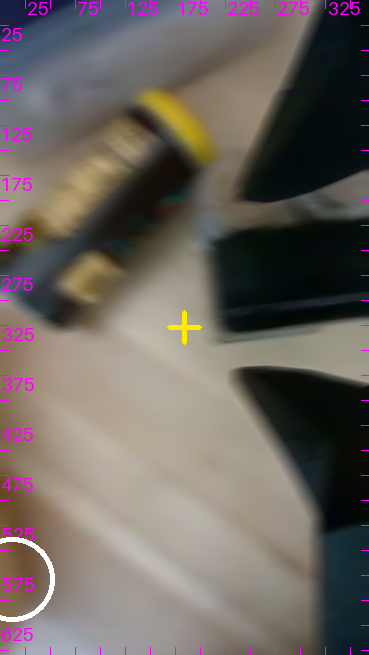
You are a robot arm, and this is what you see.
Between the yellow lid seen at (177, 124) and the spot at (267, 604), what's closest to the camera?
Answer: the yellow lid seen at (177, 124)
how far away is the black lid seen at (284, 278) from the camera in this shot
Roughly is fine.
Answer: 12 cm
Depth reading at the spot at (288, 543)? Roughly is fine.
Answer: 18 cm
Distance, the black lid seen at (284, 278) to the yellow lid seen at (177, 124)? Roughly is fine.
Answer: 8 cm
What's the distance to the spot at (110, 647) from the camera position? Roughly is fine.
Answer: 18 cm
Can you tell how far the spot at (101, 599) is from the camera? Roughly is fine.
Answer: 18 cm
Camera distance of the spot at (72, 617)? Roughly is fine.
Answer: 18 cm
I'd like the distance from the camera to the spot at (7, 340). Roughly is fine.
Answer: 20 cm
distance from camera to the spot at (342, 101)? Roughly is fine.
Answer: 6 cm
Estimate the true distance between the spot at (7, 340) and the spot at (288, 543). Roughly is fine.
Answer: 18 cm
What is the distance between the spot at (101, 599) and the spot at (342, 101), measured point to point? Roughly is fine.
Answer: 23 cm
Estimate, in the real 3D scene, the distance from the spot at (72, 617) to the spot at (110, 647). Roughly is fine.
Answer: 2 cm
